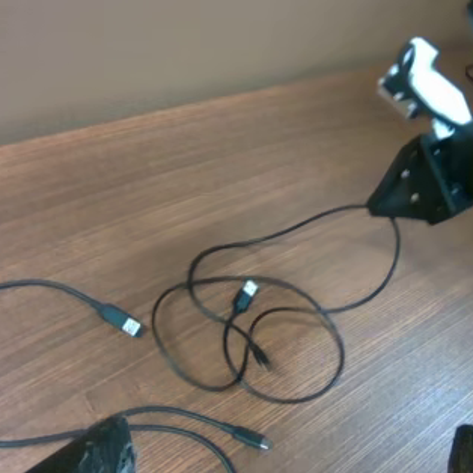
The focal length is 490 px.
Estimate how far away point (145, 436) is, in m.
0.38
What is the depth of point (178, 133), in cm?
57.7
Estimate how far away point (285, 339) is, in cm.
45.8
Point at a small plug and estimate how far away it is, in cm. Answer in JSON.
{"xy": [113, 315], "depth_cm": 41.6}
